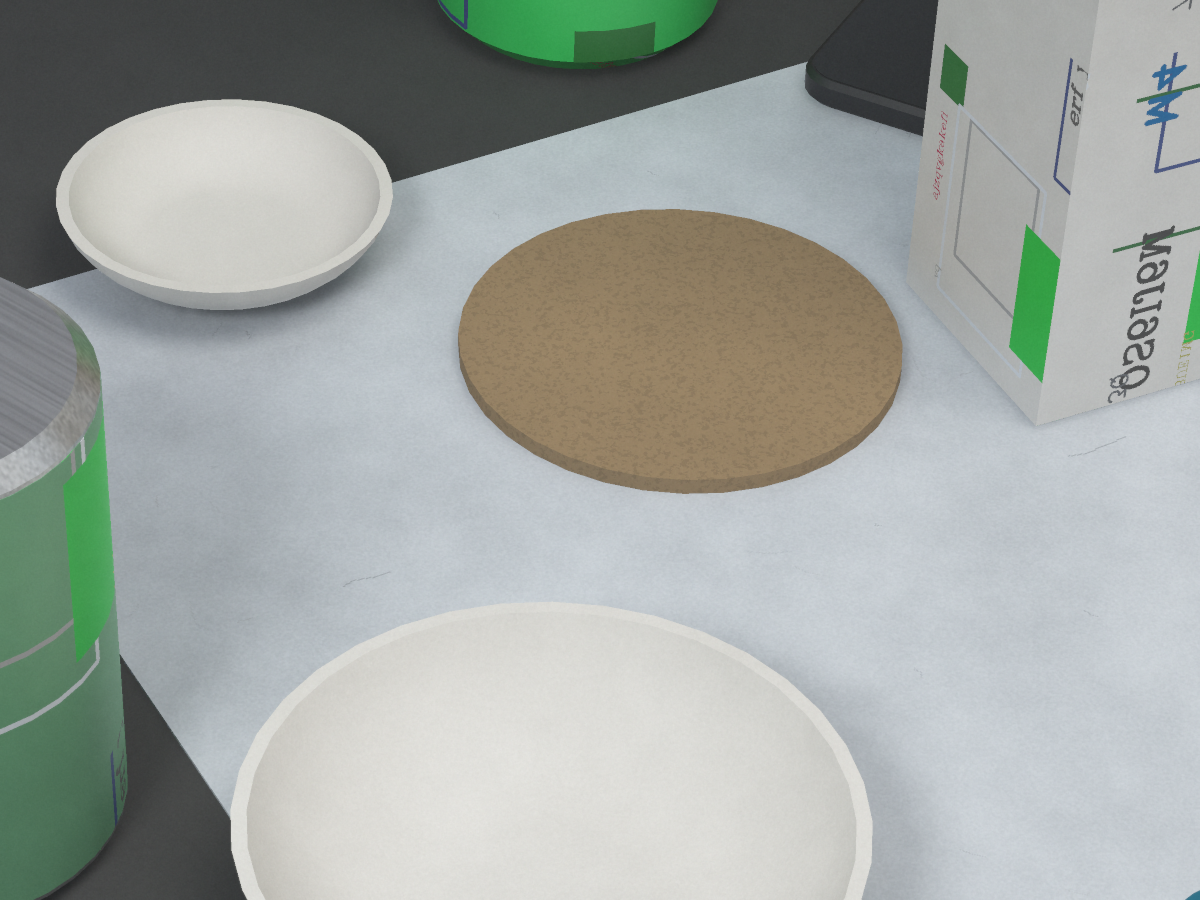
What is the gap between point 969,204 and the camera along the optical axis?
808 millimetres

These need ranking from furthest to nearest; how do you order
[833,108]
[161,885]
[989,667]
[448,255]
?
[833,108], [448,255], [989,667], [161,885]

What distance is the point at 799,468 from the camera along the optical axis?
0.788 metres

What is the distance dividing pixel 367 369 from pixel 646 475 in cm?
7.6

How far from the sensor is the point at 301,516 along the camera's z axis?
0.772 m

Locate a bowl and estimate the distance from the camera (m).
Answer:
[224,202], 0.856 m

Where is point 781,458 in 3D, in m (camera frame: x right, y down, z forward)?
(0.041, 0.002, 0.788)

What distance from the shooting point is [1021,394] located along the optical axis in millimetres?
808

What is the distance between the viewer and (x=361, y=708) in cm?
69.3

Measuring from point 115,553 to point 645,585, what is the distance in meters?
0.115

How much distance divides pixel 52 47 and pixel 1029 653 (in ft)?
1.063

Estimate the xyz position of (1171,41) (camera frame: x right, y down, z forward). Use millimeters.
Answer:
(122, -87, 750)

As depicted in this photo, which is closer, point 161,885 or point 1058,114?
point 161,885

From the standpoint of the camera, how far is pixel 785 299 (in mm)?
834

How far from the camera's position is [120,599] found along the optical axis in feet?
2.458

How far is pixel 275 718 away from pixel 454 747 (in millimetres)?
42

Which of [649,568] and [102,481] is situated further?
[649,568]

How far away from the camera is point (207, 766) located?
28.00 inches
